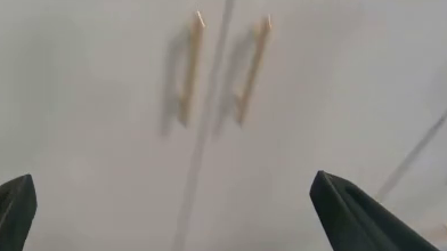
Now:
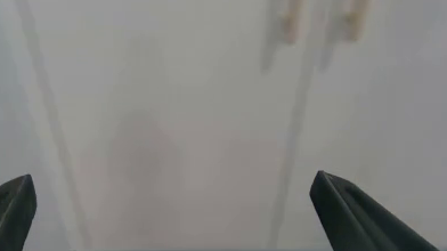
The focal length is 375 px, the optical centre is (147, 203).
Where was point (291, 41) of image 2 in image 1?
[185, 121]
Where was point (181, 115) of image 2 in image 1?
[81, 175]
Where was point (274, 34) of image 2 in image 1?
[169, 111]
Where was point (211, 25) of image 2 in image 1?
[106, 102]
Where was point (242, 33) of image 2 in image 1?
[137, 109]
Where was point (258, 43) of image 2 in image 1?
[153, 118]
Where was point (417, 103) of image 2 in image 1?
[297, 162]
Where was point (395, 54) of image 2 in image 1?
[278, 127]
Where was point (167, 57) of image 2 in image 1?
[61, 128]
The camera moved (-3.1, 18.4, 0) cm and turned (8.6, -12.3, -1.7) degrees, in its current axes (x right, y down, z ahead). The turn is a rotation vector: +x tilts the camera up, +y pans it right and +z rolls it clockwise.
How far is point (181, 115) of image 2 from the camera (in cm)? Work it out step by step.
In image 1: (81, 175)
Lens distortion: small
Without the rotation = (81, 175) rotated by (-8.6, 12.3, 1.7) degrees = (162, 231)
Shift in y = 231 - 115 = 116 px
Pixels from centre = 231 - 203 = 28 px
Depth = (focal length · move down - pixels from centre · move ahead) / shift = (375 · 18.4 - 28 · 0) / 116 = (6900 - 0) / 116 = 6900 / 116 = 59.5 cm
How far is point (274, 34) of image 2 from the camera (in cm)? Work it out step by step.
In image 1: (169, 111)
Lens distortion: small
Without the rotation = (169, 111) rotated by (-8.6, 12.3, 1.7) degrees = (253, 169)
Shift in y = 169 - 34 = 135 px
Pixels from centre = 169 - 203 = -34 px
Depth = (focal length · move down - pixels from centre · move ahead) / shift = (375 · 18.4 - (-34) · 0) / 135 = (6900 - 0) / 135 = 6900 / 135 = 51.1 cm
